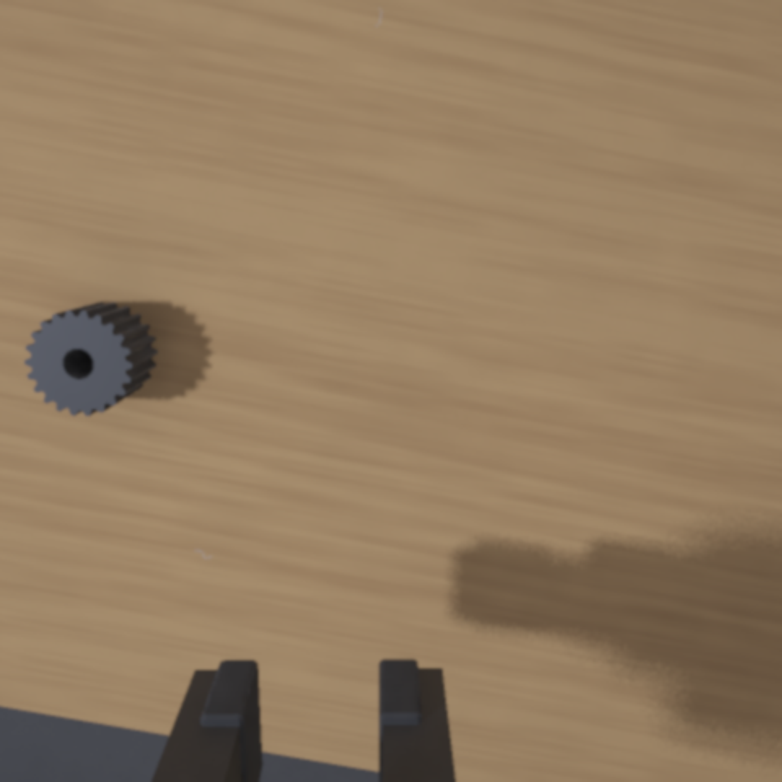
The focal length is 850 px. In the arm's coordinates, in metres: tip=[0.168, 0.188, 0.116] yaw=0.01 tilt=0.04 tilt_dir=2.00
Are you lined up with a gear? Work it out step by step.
Gear: pixel (109, 349)
Where the gripper would land: (344, 564)
Offset right in the image ~ -0.042 m
Offset up in the image ~ 0.049 m
Image right, in the arm's axes = (cos(yaw), sin(yaw)) = (cos(0.01), sin(0.01)) = (1.000, 0.010)
Image up, in the arm's axes = (-sin(yaw), cos(yaw)) = (-0.010, 1.000)
Move = offset right * image right + offset up * image up = -0.042 * (1.000, 0.010) + 0.049 * (-0.010, 1.000) = (-0.042, 0.049) m
New position = tip + move = (0.168, 0.188) + (-0.042, 0.049) = (0.126, 0.237) m
Distance to move = sqrt((-0.042)**2 + 0.049**2) = 0.065 m
Lined up (within 0.02 m)? 0.065 >= 0.02, so no
